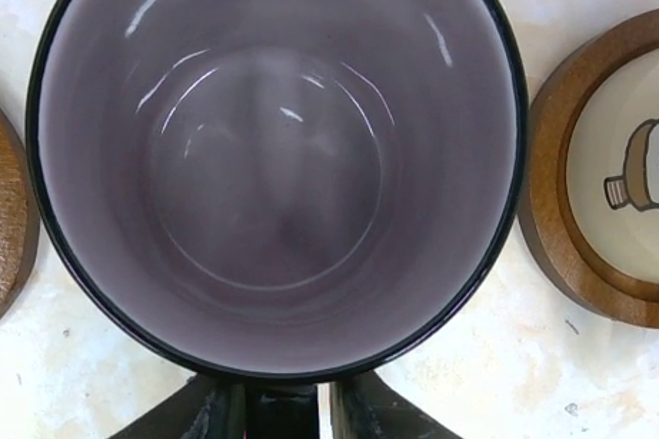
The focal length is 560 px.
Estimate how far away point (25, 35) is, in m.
0.180
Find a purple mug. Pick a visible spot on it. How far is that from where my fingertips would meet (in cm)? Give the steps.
Where the fingertips would meet: pixel (289, 354), depth: about 14.9 cm
Purple mug: pixel (279, 153), depth: about 15.4 cm
Forward = object depth - fingertip depth = 15.4 - 14.9 = 0.5 cm
Right of the fingertips: about -0.3 cm
Down from the fingertips: about -5.5 cm
Straight-line distance = sqrt(forward^2 + right^2 + down^2) = sqrt(0.5^2 + (-0.3)^2 + (-5.5)^2) = 5.5 cm
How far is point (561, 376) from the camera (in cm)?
20.5
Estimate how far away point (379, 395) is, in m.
0.103
